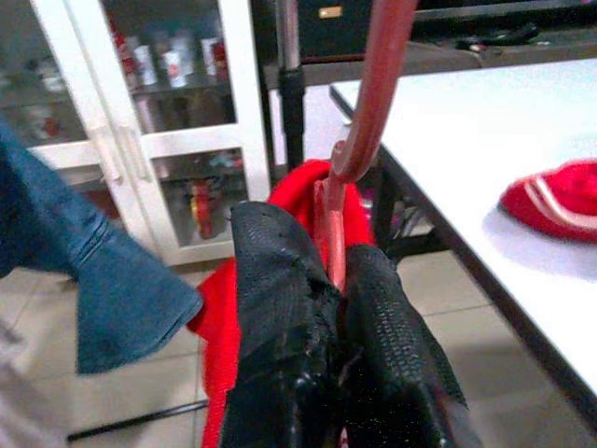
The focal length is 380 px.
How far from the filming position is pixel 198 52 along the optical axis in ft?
3.01

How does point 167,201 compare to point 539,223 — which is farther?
point 167,201

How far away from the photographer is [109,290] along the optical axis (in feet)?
1.01

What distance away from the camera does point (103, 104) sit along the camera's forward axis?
0.88 m

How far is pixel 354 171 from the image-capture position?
79 mm

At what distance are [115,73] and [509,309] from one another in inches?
36.32

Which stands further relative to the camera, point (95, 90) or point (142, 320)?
point (95, 90)

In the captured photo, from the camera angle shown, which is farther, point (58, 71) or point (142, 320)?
point (58, 71)

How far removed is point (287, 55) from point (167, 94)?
63.1 cm

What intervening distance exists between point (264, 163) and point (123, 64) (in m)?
0.41

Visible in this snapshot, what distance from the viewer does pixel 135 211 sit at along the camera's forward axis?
103.3cm

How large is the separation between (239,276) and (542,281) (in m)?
0.20

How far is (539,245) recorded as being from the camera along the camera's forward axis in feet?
0.76

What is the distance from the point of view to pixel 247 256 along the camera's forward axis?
7.8 centimetres

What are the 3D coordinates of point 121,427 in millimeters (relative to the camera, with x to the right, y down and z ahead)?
(-391, 467, 841)

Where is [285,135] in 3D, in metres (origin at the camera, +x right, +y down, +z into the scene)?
(-0.012, -0.098, 0.439)

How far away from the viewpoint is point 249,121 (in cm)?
96.2

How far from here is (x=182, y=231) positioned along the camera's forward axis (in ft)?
3.79

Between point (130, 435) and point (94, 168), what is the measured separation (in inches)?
25.46

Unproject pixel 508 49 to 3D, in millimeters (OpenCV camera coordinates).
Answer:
(613, -490, 1069)

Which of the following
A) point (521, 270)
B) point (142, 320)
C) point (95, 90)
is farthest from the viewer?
point (95, 90)

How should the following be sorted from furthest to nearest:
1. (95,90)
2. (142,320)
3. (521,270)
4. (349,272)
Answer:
(95,90), (142,320), (521,270), (349,272)
